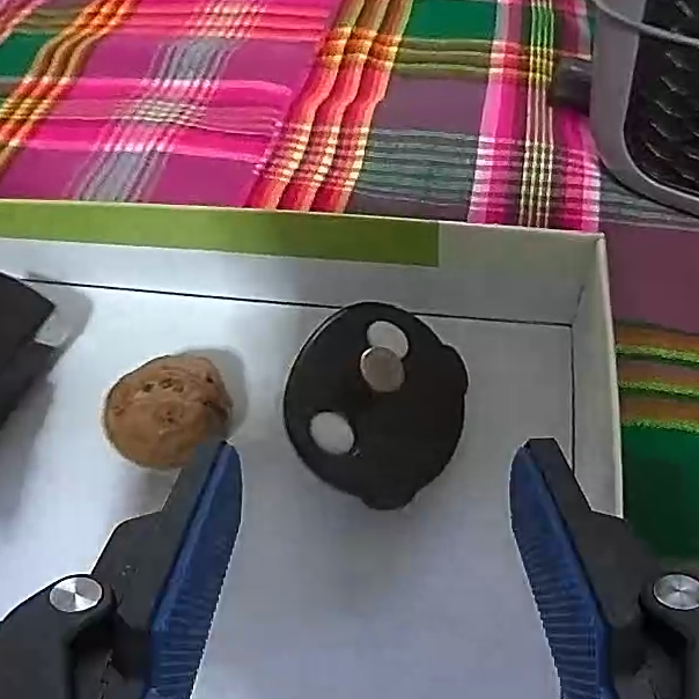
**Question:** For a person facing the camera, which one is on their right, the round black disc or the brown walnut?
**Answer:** the brown walnut

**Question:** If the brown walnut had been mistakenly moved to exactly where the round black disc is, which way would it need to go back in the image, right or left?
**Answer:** left

